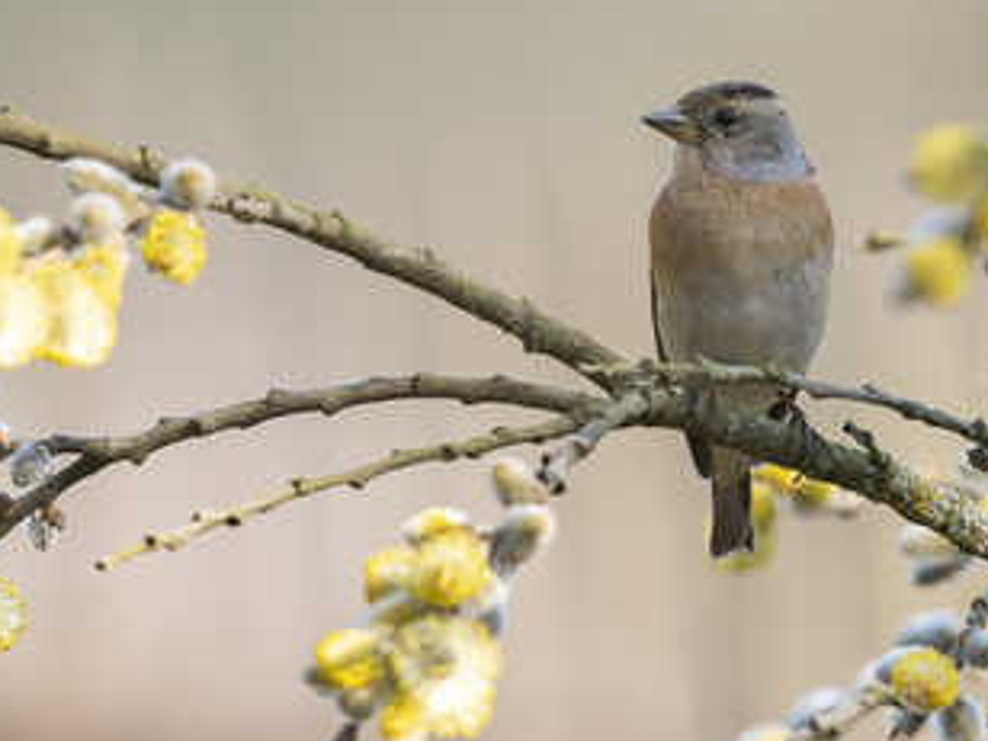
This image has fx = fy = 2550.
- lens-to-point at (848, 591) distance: 83 centimeters
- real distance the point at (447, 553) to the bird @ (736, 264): 32 centimeters
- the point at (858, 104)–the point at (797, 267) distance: 5 centimeters
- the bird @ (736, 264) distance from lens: 73 centimeters
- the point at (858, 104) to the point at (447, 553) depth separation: 31 centimeters
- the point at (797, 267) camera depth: 73 centimeters
